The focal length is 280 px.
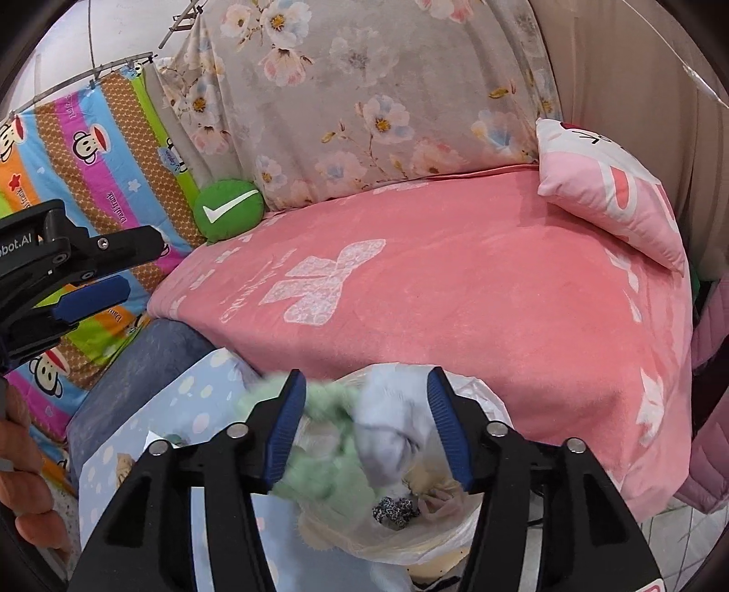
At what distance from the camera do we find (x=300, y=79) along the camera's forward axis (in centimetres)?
70.3

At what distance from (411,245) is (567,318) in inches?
13.67

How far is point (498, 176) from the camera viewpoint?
2.301 ft

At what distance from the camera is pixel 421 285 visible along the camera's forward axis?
0.458 metres

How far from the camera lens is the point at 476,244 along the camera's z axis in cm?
48.7

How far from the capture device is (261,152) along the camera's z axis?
3.251ft

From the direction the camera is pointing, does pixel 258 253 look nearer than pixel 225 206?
Yes

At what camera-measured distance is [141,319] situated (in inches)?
37.04

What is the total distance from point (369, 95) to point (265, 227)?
661mm

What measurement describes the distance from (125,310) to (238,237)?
621mm

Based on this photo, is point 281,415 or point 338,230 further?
point 338,230

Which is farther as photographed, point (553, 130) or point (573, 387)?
point (553, 130)

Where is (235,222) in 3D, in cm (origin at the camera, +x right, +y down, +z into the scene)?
(-60.3, -38.5, 116.2)

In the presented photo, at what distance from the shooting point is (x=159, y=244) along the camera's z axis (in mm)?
107

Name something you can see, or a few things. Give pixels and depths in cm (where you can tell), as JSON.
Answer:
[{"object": "bag", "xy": [423, 542], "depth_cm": 19.4}, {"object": "pale blue cloth", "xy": [391, 437]}, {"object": "green fluff", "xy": [319, 460]}]

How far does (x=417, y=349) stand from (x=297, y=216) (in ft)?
2.777

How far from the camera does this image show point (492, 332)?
1.098ft

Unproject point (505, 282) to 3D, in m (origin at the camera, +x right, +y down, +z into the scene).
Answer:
(0.209, -0.036, 0.389)
